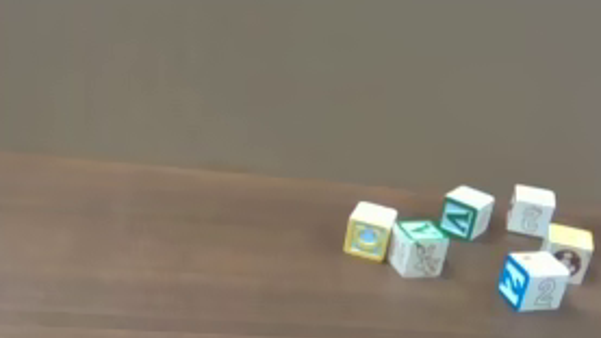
**I'd like to know which is nearer the camera: the surface at (116,61) or the surface at (287,263).**
surface at (287,263)

**What's the distance to the surface at (176,66) from the camera position, in centimetres? Number only.**
60.4

**Any idea how far the surface at (92,250) is from the surface at (246,59), in centimetres? Number only.**
21.3

**From this vantage point, how far off is the surface at (246,59), in centimetres? Number only.**
60.3

**Out of the surface at (387,167) and the surface at (152,310), which is closer in?**
surface at (152,310)

